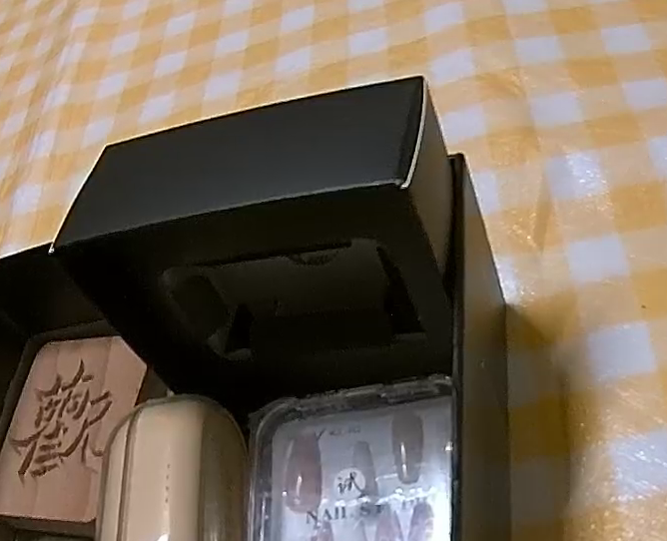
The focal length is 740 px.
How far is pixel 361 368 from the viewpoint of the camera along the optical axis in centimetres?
22.4

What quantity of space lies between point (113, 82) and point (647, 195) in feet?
1.019

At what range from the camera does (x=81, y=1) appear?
0.484m

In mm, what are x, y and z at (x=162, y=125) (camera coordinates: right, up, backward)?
(-91, 77, -379)

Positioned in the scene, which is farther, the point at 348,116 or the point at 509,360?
the point at 509,360

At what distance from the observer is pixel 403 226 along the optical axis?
0.535 feet

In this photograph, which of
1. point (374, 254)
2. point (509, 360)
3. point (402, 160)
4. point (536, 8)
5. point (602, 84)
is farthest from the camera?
point (536, 8)

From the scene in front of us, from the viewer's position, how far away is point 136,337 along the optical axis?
0.215 m

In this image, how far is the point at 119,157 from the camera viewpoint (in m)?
0.202

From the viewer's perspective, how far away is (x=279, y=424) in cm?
23.5

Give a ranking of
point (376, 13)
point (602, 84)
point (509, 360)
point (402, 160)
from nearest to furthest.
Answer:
point (402, 160)
point (509, 360)
point (602, 84)
point (376, 13)

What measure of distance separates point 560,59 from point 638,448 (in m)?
0.182

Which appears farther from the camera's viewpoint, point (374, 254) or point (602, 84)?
point (602, 84)

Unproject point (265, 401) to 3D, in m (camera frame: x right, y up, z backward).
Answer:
(-0.023, -0.042, -0.240)

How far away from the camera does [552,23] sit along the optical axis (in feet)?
1.052

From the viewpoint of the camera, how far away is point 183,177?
0.601 ft

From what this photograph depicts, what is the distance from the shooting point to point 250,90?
14.48 inches

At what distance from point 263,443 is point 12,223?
229mm

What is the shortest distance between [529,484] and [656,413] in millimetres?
43

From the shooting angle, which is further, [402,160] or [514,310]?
[514,310]

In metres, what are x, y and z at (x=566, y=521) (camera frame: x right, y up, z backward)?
(0.064, -0.069, -0.190)
